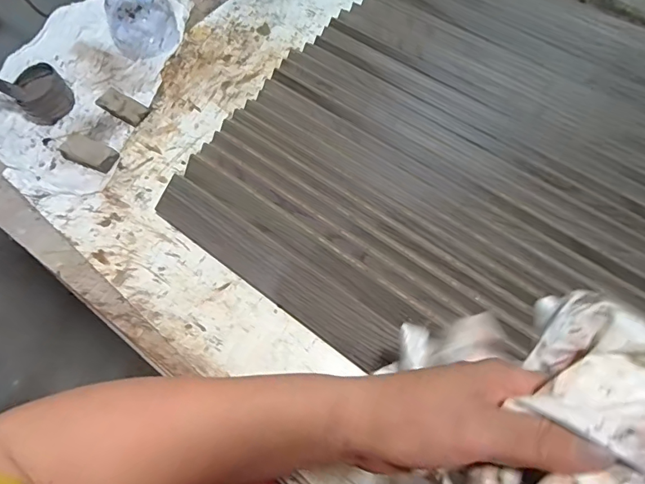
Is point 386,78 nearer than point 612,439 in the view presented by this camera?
No

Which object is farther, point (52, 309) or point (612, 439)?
point (52, 309)

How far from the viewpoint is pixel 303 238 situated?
479 millimetres

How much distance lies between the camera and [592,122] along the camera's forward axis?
0.517 meters

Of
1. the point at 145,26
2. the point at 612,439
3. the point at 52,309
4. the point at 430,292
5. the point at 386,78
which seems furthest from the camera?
the point at 52,309

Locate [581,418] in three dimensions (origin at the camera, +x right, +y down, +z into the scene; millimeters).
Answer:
(107, 72, 187)

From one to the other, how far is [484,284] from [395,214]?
0.118 meters

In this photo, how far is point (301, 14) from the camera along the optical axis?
0.666m

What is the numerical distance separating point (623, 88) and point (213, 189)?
1.725 ft

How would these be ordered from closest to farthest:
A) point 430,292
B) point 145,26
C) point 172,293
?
1. point 430,292
2. point 172,293
3. point 145,26

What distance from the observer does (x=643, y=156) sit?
492 mm

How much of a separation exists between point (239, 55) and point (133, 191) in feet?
0.853

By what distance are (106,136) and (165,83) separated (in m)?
0.113

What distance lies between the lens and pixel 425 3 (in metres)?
0.605

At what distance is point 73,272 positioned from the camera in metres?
0.519

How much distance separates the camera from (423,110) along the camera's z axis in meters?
0.542

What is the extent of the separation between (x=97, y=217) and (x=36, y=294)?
49.70 inches

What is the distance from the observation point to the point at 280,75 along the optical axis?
1.842 ft

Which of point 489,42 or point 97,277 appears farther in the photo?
point 489,42

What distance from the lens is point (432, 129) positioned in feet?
1.739

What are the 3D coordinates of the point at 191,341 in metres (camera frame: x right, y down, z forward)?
(-0.141, 0.105, 0.479)

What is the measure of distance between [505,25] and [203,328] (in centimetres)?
56.1

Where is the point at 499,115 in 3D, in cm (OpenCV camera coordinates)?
(22.5, -16.2, 54.2)
